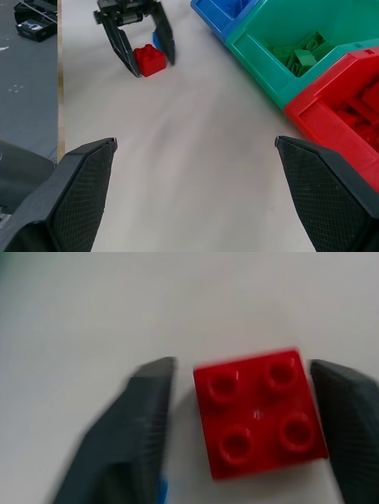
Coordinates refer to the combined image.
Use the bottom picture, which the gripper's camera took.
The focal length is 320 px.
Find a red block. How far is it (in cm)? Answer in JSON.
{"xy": [259, 413], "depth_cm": 9.3}
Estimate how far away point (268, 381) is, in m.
0.093
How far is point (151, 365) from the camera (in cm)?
10.0
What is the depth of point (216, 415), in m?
0.094
